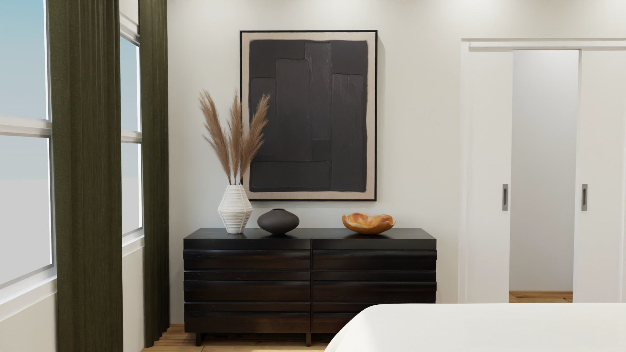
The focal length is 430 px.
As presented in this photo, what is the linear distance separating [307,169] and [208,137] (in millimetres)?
802

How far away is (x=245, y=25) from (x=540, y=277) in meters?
3.43

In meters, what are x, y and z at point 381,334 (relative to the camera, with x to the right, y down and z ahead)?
(0.23, 0.53, 1.44)

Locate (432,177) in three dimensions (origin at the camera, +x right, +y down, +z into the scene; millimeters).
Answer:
(914, 14, 3301)

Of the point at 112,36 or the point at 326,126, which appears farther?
the point at 326,126

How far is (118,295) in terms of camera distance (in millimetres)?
2357

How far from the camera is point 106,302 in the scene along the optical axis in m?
2.21

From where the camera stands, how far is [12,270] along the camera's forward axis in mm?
1726

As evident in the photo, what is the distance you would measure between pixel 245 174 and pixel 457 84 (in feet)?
5.70

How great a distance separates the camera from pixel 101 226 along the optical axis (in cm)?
214

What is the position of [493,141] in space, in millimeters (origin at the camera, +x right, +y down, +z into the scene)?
(1378, -263, 3295)

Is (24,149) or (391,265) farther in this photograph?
(391,265)

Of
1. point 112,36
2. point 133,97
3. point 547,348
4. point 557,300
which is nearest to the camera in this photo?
point 547,348

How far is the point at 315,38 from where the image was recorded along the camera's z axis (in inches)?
127

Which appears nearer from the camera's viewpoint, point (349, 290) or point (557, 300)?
point (349, 290)

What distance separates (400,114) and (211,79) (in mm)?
1462

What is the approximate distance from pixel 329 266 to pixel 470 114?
5.20 feet

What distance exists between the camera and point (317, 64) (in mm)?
3217

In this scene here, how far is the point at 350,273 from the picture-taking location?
9.49 ft

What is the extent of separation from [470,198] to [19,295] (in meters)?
2.89

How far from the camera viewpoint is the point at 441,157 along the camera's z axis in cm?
330

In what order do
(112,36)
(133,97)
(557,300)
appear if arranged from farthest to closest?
1. (557,300)
2. (133,97)
3. (112,36)

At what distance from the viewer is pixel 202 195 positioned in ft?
10.9
